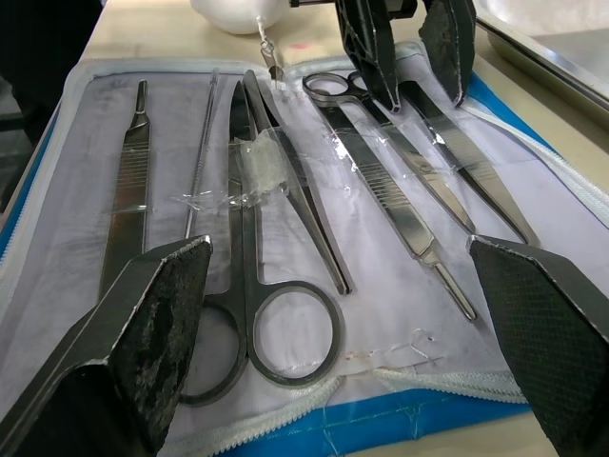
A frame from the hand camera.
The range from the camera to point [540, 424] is 7.1 cm.
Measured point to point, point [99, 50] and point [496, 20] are 21.6 cm apart.
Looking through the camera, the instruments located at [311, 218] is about 11.2 cm away.
